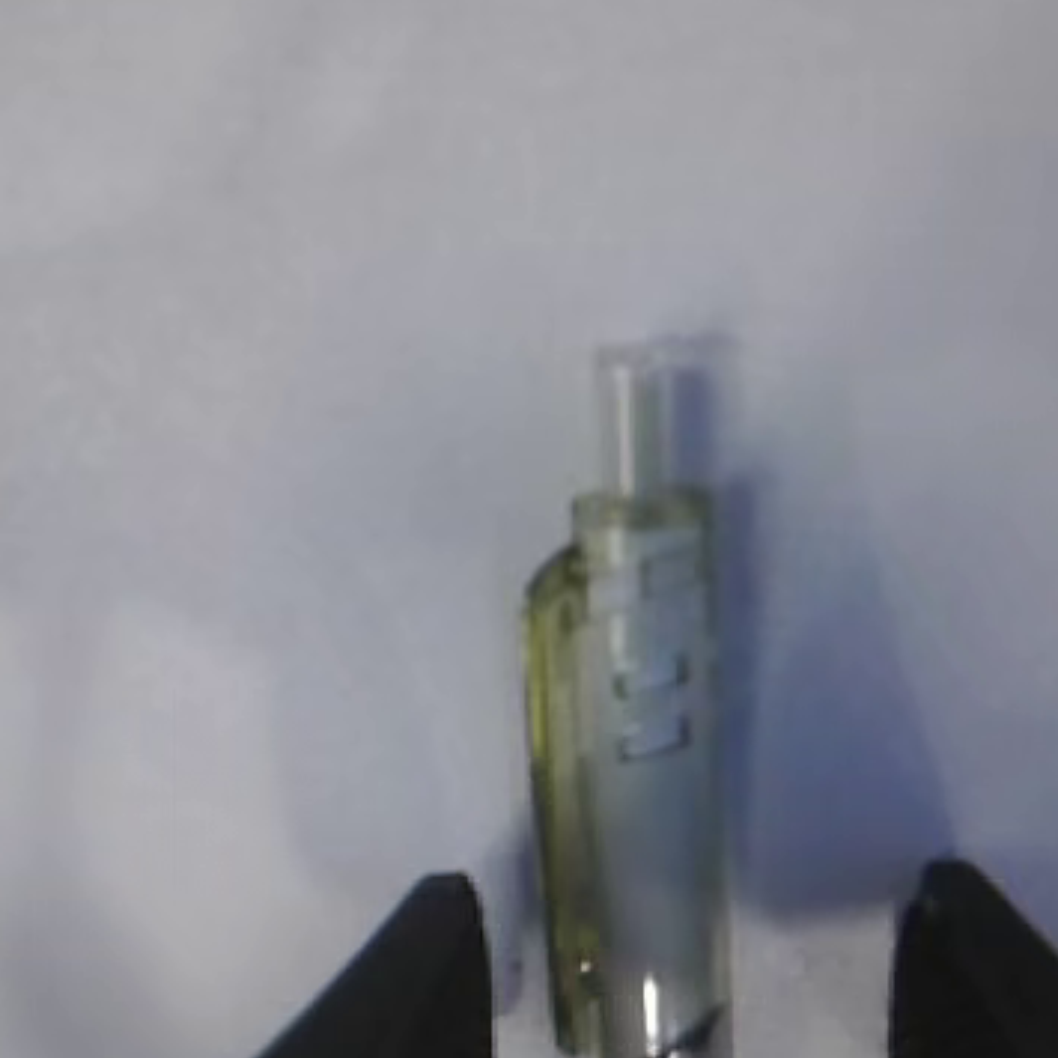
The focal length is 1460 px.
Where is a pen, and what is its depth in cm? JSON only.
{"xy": [618, 615], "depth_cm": 11.1}
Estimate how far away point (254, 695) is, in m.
0.126
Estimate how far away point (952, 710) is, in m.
0.116
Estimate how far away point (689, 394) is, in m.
0.113
